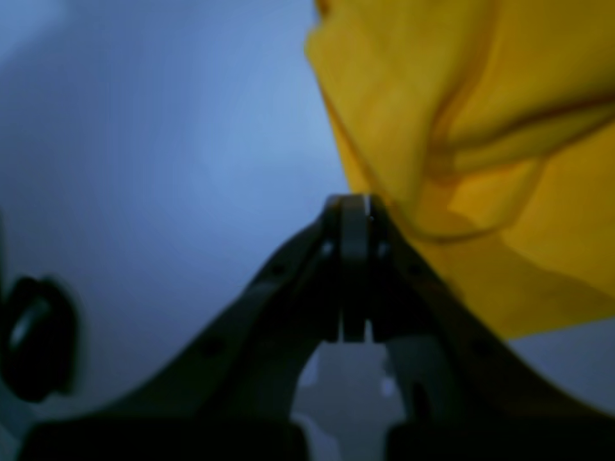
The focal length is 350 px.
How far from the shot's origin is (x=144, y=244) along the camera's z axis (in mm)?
234

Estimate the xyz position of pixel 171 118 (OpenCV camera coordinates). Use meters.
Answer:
(-0.073, -0.061, 0.201)

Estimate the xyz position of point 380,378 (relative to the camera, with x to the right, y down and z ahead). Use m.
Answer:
(0.035, 0.070, 0.161)

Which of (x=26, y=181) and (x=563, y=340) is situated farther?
(x=26, y=181)

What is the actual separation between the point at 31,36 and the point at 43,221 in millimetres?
131

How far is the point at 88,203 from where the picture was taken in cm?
25.9

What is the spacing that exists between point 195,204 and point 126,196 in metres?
0.061

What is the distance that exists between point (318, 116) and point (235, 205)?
0.213 ft

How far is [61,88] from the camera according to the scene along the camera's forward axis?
0.251 metres

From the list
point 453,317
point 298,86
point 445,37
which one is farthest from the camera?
point 298,86

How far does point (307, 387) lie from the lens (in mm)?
185

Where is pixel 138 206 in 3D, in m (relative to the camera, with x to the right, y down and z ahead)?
(-0.103, -0.015, 0.230)

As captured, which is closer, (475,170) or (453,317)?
(453,317)

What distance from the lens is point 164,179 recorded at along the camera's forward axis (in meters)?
0.213

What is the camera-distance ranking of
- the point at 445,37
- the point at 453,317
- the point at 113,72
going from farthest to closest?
1. the point at 113,72
2. the point at 445,37
3. the point at 453,317

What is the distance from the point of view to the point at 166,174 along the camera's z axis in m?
0.211

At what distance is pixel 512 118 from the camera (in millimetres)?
96

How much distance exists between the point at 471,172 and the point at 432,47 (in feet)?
0.140

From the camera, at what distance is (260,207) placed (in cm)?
17.9

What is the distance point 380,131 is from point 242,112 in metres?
0.091

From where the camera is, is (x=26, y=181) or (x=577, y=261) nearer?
(x=577, y=261)

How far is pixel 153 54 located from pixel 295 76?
0.092 meters

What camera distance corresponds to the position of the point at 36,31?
0.254 m
